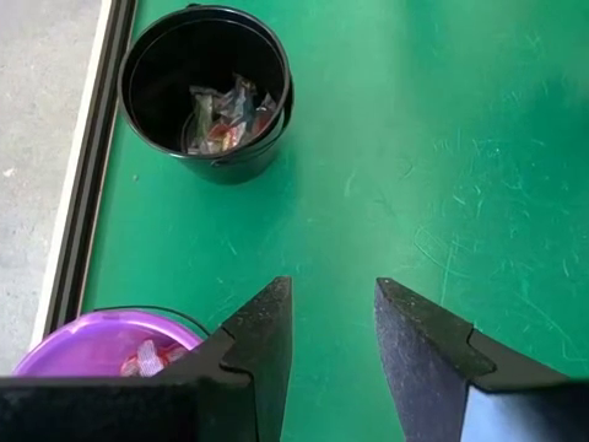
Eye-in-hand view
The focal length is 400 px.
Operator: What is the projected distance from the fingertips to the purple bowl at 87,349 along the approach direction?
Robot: Approx. 14.9 centimetres.
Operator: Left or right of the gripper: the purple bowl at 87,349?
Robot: I'd say left.
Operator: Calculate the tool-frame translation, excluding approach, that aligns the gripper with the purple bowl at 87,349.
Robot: It's 16.9 centimetres to the left and 13.3 centimetres down.
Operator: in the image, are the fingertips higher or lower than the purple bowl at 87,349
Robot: In the image, the fingertips appear higher than the purple bowl at 87,349.
